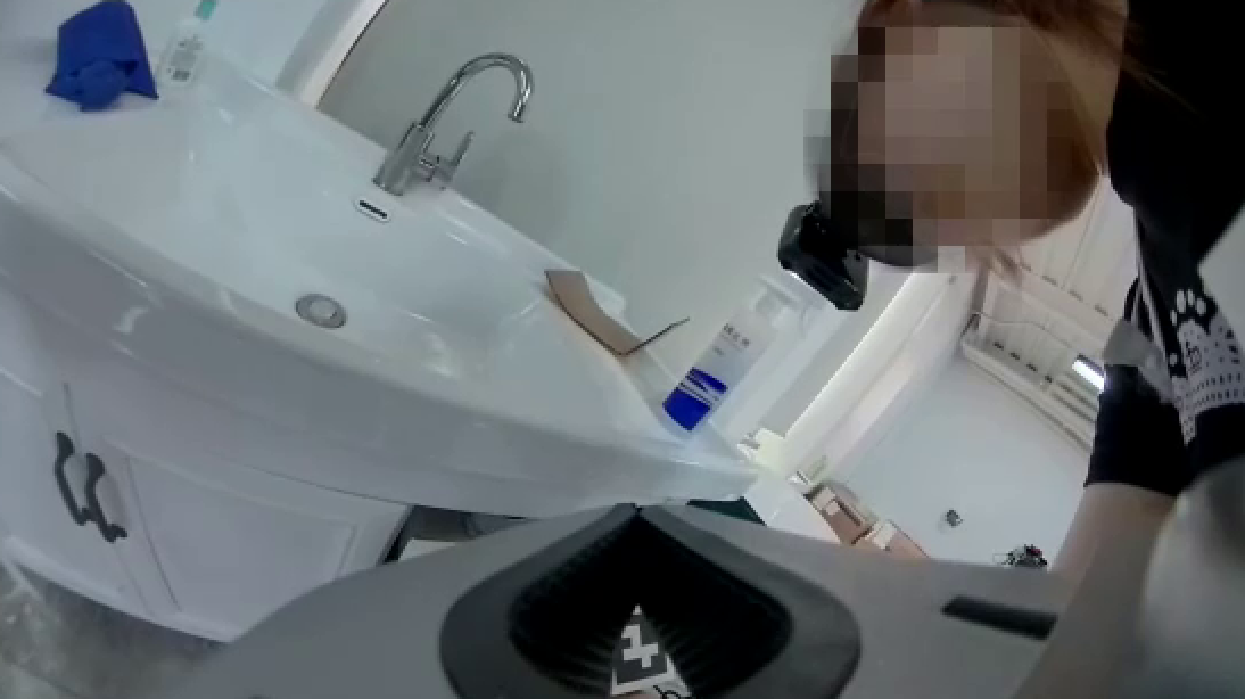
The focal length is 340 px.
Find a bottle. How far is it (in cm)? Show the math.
Position in the image: (747, 333)
Edges: (678, 421), (780, 293)
Size in pixels = √((780 - 678)² + (421 - 293)²) = 164 px
Physical size ≈ 20.5 cm
Depth = focal length · physical size / size in pixels = 340 · 20.5 / 164 = 42.5 cm
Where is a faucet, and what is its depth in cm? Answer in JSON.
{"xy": [415, 160], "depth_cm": 41.9}
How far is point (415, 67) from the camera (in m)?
0.49
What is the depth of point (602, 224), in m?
0.87
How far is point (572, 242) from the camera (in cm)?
86.2
